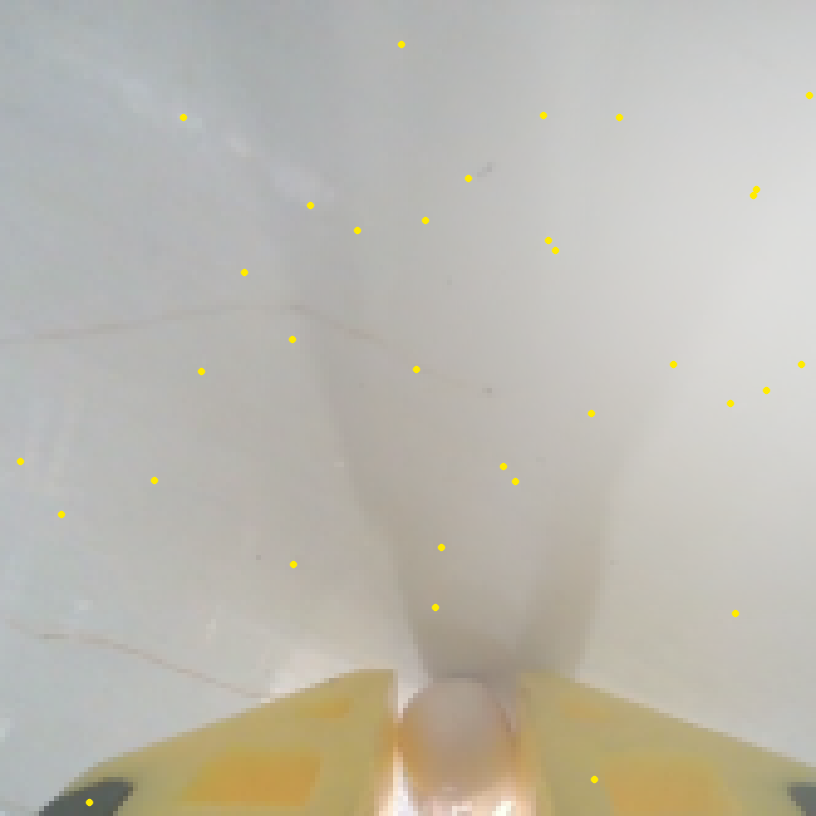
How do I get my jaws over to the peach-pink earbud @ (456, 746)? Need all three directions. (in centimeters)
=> Left 0.0 centimetres, down 0.1 centimetres and back 0.6 centimetres.
